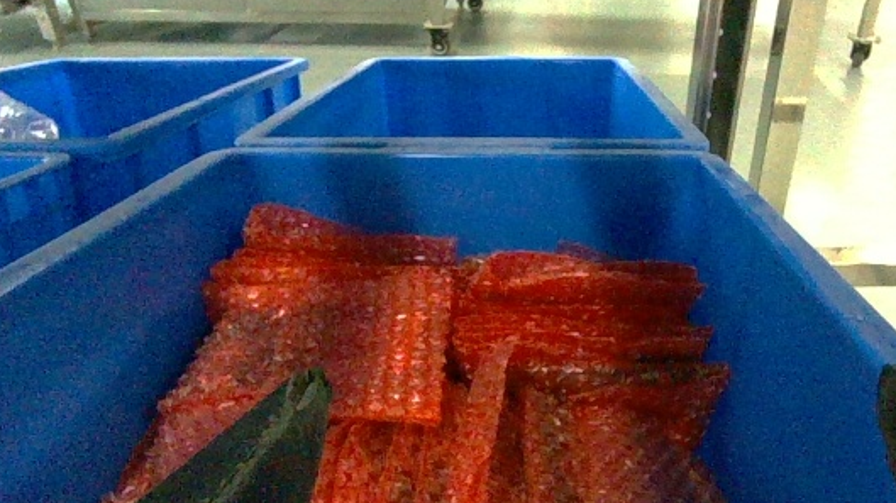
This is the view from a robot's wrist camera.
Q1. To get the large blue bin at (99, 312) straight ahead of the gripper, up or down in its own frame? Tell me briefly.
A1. You'd move down.

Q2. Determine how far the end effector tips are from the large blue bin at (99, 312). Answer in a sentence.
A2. The distance separating the large blue bin at (99, 312) from the fingertips is 12.0 inches.

